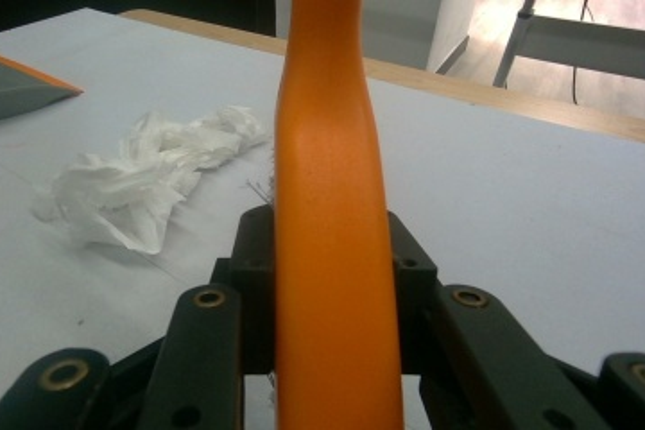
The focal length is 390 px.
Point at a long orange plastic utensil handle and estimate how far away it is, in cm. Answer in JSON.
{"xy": [337, 348], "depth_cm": 6.7}
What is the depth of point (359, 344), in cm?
6.8
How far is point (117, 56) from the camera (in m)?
0.457
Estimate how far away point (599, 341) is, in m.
0.188
